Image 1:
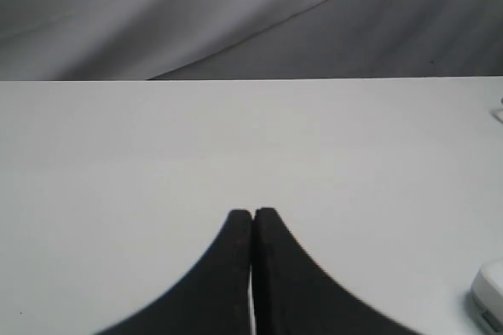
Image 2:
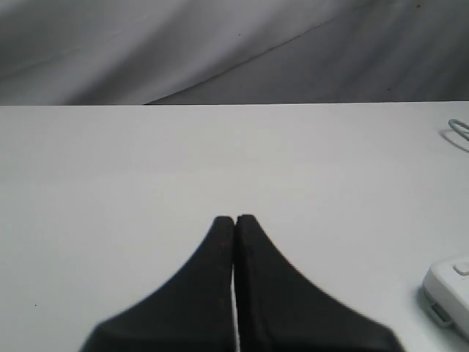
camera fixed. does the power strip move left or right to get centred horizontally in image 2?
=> Left
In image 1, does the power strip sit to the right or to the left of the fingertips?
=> Right
